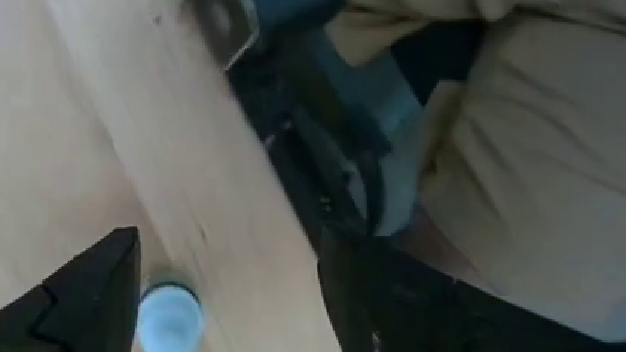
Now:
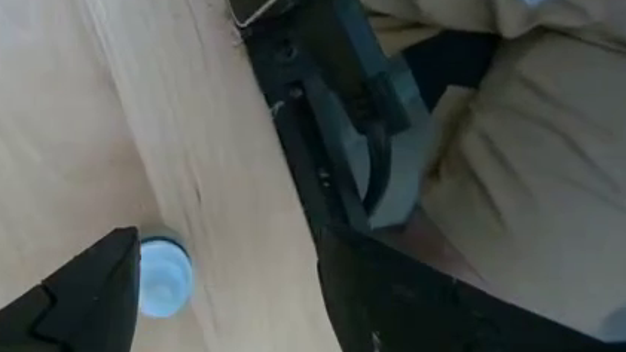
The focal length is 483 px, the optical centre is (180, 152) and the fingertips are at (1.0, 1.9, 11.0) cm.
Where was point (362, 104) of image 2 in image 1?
[347, 139]
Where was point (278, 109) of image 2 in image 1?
[271, 142]
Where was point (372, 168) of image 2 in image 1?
[368, 193]
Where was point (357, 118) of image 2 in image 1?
[345, 147]
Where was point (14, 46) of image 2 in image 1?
[11, 112]
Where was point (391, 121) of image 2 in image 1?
[377, 149]
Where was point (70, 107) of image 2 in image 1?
[69, 162]
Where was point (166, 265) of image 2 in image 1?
[175, 311]
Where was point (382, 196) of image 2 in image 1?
[382, 214]
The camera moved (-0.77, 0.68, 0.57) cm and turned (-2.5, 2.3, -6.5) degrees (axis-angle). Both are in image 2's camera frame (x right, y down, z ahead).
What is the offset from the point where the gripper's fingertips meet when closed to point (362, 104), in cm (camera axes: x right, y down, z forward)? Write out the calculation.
Same point in image 1: (347, 139)
Lens distortion: small
Corrected for the turn = (347, 139) rotated by (2.5, -2.3, 6.5) degrees = (327, 136)
Shift in x = 327 − 362 = -35 px
Pixels from centre = 327 − 180 = 147 px
Depth = (focal length × move right − pixels from centre × move ahead) / shift = (483 × (-0.77) − 147 × 0.57) / (-35) = (-371.91 − 83.79) / (-35) = -455.7 / (-35) = 13.0 cm
Right of the camera = (x − centre x) × depth / focal length = (362 − 180) × 13.0 / 483 = 4.9 cm
Down from the camera = (y − centre y) × depth / focal length = (104 − 152) × 13.0 / 483 = -1.3 cm
Offset = (right, down, depth) − fingertips = (4.9, -1.3, 13.0) − (1.0, 1.9, 11.0) = (3.9, -3.2, 2.0) cm
Between the fingers? no
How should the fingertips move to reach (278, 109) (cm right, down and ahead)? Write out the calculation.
Same point in image 1: (271, 142)
Lens distortion: small
Corrected for the turn = (271, 142) rotated by (2.5, -2.3, 6.5) degrees = (253, 130)
Shift in x = 253 − 278 = -25 px
Pixels from centre = 253 − 180 = 73 px
Depth = (focal length × move right − pixels from centre × move ahead) / shift = (483 × (-0.77) − 73 × 0.57) / (-25) = (-371.91 − 41.61) / (-25) = -413.52 / (-25) = 16.5 cm
Right of the camera = (x − centre x) × depth / focal length = (278 − 180) × 16.5 / 483 = 3.3 cm
Down from the camera = (y − centre y) × depth / focal length = (109 − 152) × 16.5 / 483 = -1.5 cm
Offset = (right, down, depth) − fingertips = (3.3, -1.5, 16.5) − (1.0, 1.9, 11.0) = (2.3, -3.4, 5.5) cm
Between the fingers? no
